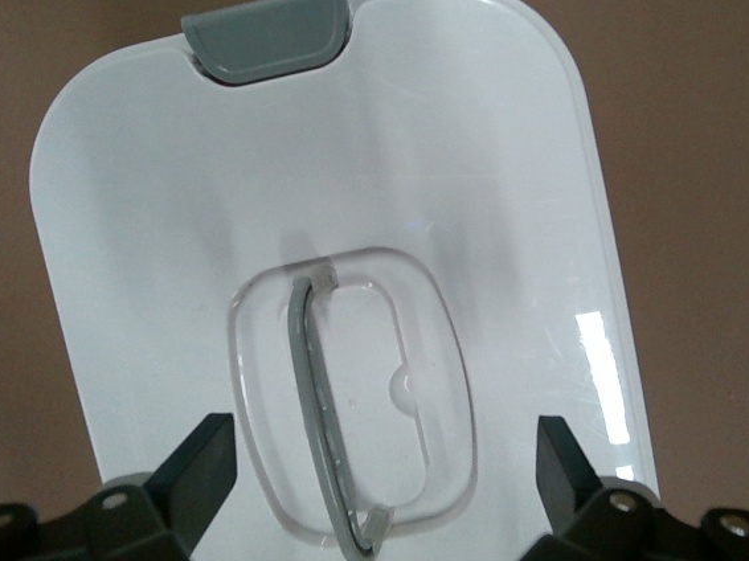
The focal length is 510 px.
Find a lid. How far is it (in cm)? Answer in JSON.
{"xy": [412, 173], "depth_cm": 20.5}
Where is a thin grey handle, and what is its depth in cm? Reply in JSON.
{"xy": [359, 541], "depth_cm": 21.3}
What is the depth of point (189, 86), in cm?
20.3
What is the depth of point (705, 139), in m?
0.351
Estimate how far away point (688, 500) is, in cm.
37.0
